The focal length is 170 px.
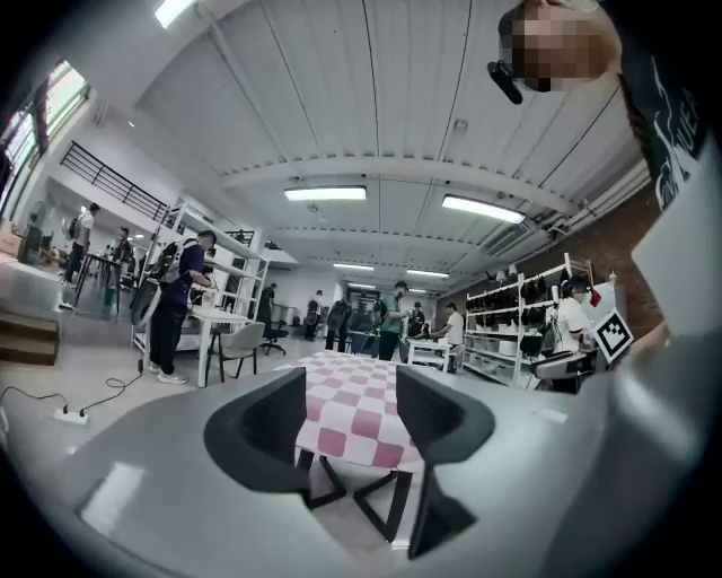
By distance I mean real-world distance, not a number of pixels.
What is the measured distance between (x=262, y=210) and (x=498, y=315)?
17.758 feet

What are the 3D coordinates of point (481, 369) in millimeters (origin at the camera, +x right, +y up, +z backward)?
(2637, -1814, -2862)

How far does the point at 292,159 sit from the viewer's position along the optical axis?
1966 millimetres

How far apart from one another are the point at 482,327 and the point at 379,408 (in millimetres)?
4063

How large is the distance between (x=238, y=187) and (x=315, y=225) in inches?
70.94

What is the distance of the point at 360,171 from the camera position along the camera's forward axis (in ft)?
6.107

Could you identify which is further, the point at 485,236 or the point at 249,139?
the point at 485,236

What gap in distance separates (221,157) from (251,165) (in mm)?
506

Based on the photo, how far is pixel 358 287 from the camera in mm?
5177

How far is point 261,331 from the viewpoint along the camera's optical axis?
61.84 inches

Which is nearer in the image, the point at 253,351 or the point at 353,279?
the point at 253,351

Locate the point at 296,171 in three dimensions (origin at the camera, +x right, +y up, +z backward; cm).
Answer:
(-80.7, 153.0, -198.7)

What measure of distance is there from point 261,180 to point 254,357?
7.972 feet

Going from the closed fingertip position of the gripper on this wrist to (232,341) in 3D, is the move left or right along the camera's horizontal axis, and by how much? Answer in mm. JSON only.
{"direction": "left", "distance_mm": 1106}

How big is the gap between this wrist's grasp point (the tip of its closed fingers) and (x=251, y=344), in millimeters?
1804

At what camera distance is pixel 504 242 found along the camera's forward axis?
2607mm

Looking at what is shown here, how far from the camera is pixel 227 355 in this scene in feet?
4.278

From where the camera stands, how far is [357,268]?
490.1 cm

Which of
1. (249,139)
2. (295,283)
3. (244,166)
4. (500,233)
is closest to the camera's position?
(249,139)

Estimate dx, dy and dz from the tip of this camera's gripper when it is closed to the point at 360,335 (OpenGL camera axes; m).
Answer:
(0.098, -1.122, -3.594)

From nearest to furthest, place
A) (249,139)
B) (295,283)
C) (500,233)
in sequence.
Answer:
(249,139), (500,233), (295,283)

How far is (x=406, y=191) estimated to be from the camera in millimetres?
2331

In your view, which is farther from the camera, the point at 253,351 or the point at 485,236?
the point at 485,236

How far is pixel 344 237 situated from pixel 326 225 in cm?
50.6

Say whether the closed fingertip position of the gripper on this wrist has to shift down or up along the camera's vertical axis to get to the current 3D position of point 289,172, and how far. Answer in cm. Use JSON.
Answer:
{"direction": "up", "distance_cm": 158.9}

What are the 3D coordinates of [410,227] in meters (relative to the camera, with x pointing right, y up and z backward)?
(1.117, 1.156, -3.299)

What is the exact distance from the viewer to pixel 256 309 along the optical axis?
3.059m
